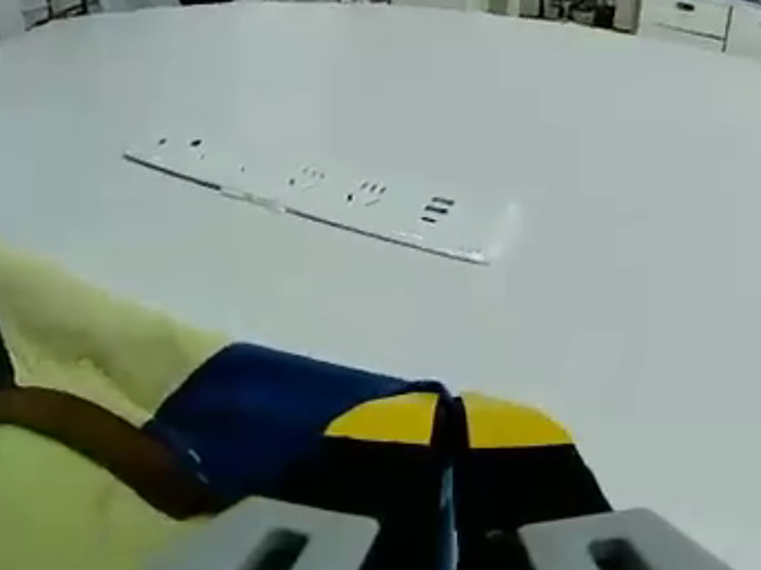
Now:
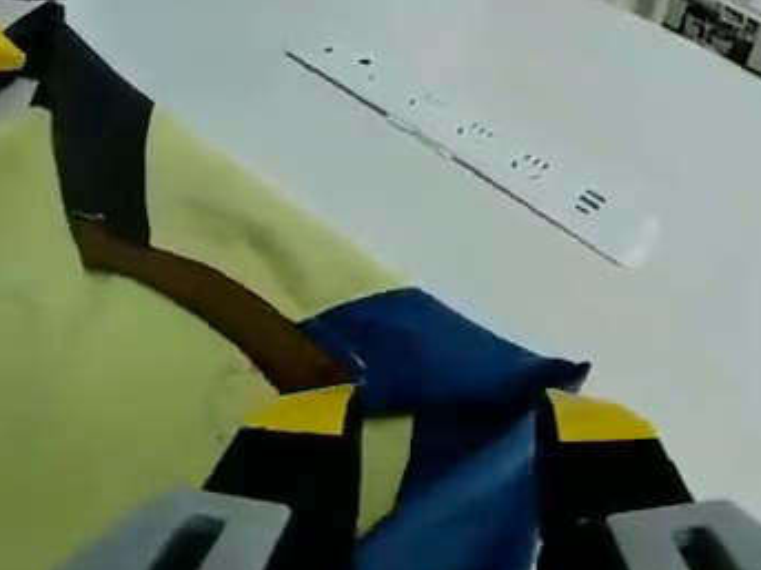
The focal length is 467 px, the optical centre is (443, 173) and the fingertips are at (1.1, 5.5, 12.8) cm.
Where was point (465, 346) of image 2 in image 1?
[289, 402]
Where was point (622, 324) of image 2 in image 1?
[495, 324]
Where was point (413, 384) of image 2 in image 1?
[249, 461]
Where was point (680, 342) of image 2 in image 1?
[569, 321]
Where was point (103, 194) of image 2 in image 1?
out of view
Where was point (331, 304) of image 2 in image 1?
[164, 397]
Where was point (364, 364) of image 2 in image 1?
[199, 457]
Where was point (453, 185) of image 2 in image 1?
[292, 236]
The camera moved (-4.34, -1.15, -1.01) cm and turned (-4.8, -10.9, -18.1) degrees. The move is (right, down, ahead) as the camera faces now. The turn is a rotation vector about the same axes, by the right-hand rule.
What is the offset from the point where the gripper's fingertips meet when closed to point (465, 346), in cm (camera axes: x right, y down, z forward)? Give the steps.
In image 1: (289, 402)
Lens distortion: too large to triangulate
Depth by eye ≈ 15.5 cm
Right of the camera ≈ 0.8 cm
Down from the camera ≈ 6.0 cm
Offset = (right, down, depth) − fingertips = (0.8, 6.0, 15.5) − (1.1, 5.5, 12.8) = (-0.3, 0.5, 2.7) cm
Between the fingers? no
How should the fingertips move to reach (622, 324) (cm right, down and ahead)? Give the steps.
In image 1: (495, 324)
Lens distortion: too large to triangulate
Depth by eye ≈ 19.5 cm
Right of the camera ≈ 8.2 cm
Down from the camera ≈ 6.9 cm
Offset = (right, down, depth) − fingertips = (8.2, 6.9, 19.5) − (1.1, 5.5, 12.8) = (7.1, 1.4, 6.7) cm
Between the fingers? no
